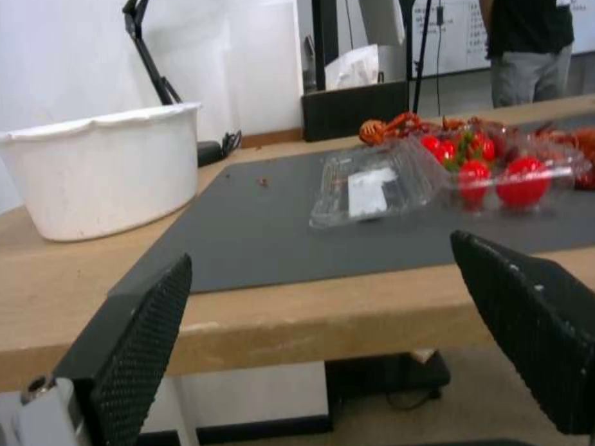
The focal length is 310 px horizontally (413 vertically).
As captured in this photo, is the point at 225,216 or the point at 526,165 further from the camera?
the point at 225,216

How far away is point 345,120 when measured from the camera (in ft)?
2.28

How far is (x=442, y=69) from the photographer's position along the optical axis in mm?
2289

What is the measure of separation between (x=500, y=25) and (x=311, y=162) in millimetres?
1408

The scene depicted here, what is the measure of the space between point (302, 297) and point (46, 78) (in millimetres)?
937

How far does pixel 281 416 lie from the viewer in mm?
998

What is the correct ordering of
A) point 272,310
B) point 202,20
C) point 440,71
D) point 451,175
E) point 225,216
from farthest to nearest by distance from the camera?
point 440,71 → point 202,20 → point 225,216 → point 451,175 → point 272,310

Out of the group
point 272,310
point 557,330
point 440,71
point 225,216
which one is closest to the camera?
point 557,330

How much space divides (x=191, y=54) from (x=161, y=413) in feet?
2.56

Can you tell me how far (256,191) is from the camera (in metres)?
0.41

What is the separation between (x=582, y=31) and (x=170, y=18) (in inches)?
113.86

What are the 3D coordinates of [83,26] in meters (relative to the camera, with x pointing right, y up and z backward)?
(-0.529, 0.364, -0.763)

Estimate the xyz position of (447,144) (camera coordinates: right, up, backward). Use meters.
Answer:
(0.171, 0.067, -0.362)

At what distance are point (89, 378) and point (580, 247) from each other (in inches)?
10.28

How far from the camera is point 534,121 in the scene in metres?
0.57

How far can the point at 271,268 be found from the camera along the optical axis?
0.23 meters

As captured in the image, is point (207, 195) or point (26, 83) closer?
point (207, 195)

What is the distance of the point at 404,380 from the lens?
3.534 feet

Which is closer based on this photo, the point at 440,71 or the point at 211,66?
the point at 211,66

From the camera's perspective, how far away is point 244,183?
17.81 inches

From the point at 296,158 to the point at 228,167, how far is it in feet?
0.41

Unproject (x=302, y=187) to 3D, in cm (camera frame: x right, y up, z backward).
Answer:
(0.6, 3.4, -40.0)

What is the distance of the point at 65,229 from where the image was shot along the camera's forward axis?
0.34 meters
